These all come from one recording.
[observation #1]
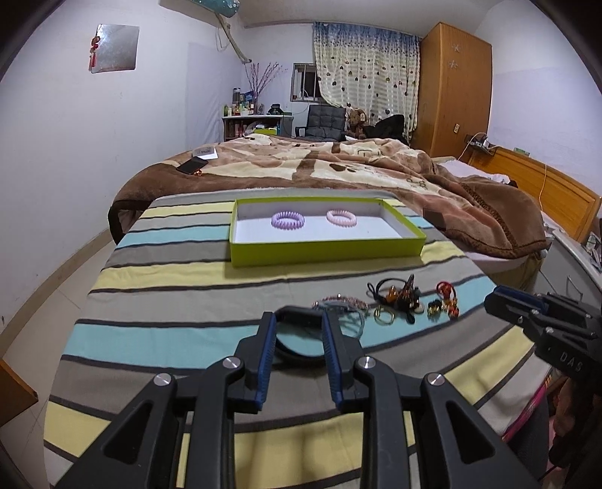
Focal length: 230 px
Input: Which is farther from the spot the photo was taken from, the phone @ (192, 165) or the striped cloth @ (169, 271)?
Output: the phone
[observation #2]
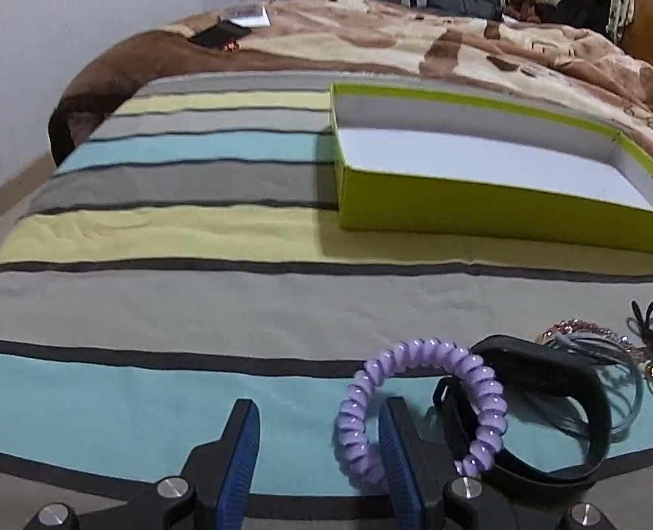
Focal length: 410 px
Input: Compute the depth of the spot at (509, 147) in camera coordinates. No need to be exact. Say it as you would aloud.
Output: twelve inches
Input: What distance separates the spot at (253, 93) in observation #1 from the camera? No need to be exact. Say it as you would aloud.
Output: ninety-two inches
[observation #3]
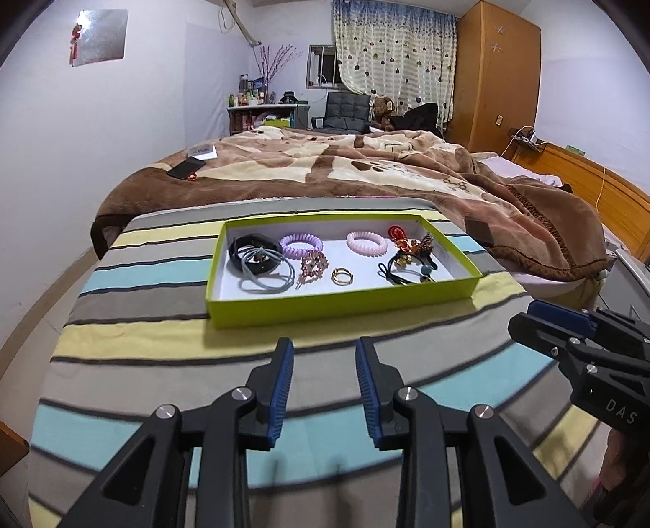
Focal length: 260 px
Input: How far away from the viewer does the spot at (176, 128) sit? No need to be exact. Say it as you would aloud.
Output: sixty inches
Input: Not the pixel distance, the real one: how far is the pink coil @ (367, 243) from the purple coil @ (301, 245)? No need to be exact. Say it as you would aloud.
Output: three inches
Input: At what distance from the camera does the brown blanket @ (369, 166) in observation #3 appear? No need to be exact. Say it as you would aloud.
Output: thirty-four inches
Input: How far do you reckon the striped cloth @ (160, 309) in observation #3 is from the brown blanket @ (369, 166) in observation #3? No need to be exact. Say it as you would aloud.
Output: thirty-three inches
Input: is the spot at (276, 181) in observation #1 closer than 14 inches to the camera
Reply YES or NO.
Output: NO
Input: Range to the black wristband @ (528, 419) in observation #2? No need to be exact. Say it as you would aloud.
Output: five inches
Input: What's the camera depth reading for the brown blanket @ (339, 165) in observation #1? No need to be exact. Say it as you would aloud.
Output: thirty-eight inches
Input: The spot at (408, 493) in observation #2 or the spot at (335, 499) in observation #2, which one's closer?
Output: the spot at (408, 493) in observation #2
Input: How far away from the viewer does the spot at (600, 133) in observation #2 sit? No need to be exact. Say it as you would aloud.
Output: twelve inches
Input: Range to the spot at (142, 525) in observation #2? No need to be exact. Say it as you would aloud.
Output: two inches
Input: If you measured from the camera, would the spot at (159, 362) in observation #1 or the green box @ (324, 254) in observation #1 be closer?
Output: the spot at (159, 362) in observation #1
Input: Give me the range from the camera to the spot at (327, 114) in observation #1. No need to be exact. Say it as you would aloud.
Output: eighty-nine inches
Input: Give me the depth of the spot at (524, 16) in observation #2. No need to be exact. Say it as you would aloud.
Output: seventy-four inches
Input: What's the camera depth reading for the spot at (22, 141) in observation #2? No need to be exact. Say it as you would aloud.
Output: forty-four inches
